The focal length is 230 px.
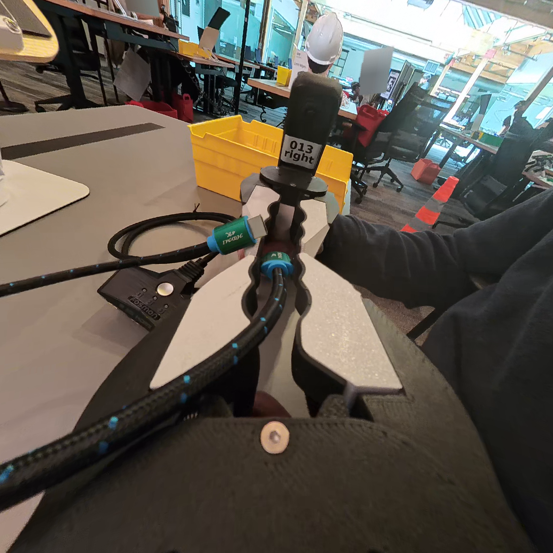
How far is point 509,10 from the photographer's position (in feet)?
13.470

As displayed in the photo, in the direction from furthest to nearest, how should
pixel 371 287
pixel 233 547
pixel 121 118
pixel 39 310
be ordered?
pixel 121 118
pixel 371 287
pixel 39 310
pixel 233 547

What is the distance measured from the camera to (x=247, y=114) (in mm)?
4501

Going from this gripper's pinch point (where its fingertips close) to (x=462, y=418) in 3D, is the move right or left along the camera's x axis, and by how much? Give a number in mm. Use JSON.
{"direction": "right", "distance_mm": 44}

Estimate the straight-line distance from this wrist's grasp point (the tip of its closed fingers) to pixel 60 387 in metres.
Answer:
0.193

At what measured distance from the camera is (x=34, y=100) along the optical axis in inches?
94.16

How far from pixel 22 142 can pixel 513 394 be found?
75.4cm

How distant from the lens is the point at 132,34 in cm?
184.1

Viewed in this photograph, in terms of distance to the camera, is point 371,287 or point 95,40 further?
point 95,40

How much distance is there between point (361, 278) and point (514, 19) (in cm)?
732.9

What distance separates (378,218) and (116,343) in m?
2.564

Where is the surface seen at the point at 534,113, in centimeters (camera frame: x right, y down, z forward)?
(477.0, -300.5, 428.1)

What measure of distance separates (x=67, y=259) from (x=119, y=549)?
12.47 inches

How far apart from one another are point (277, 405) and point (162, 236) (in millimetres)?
267

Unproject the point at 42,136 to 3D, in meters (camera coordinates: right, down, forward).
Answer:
(-0.462, -0.276, 0.458)

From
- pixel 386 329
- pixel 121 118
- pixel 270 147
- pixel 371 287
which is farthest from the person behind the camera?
pixel 121 118

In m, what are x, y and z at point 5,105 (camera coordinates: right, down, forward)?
(-2.474, -1.559, 2.119)

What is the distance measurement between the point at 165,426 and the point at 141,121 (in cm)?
84.8

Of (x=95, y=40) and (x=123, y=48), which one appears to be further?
(x=123, y=48)

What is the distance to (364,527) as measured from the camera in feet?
0.125

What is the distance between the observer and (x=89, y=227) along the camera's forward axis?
1.007 ft

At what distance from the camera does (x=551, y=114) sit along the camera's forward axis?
4.120 m

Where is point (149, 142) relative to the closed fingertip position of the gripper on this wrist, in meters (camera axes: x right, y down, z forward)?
(-0.309, -0.315, 0.421)

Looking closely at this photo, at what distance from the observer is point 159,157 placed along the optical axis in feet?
1.692

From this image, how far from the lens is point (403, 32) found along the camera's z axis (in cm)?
499.2

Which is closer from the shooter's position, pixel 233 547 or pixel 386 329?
pixel 233 547

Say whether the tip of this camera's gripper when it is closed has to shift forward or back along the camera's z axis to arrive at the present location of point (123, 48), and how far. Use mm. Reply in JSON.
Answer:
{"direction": "forward", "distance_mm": 2690}
